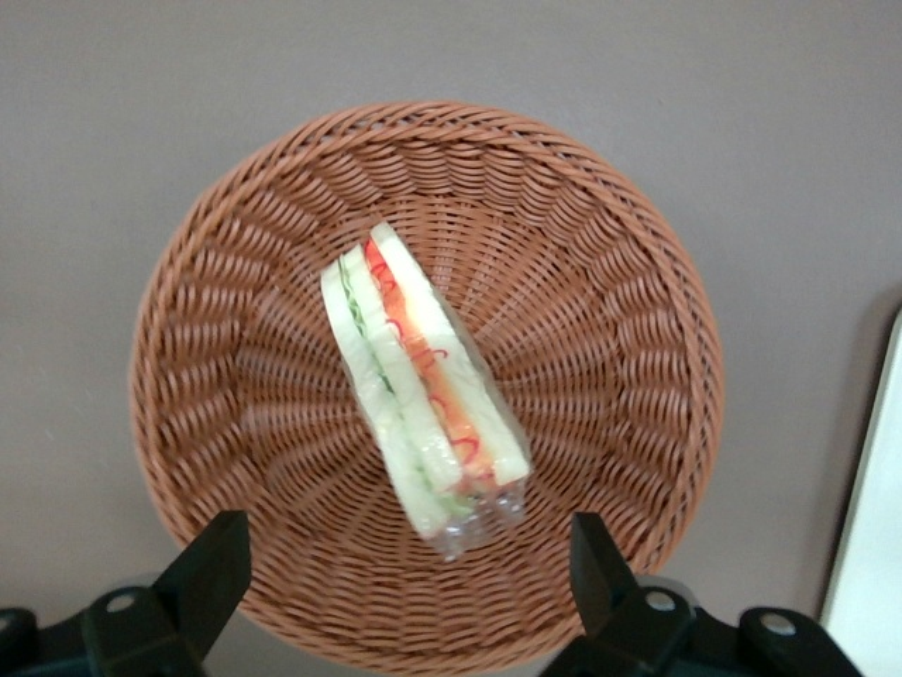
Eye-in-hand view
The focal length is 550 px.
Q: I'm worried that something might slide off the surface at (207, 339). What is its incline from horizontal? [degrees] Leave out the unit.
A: 62
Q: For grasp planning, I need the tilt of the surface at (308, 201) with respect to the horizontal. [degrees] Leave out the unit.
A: 64
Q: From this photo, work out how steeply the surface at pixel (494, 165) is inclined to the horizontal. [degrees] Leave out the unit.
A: 63
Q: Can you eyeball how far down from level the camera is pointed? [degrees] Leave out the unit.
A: 82
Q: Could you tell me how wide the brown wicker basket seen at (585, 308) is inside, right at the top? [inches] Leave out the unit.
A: 11
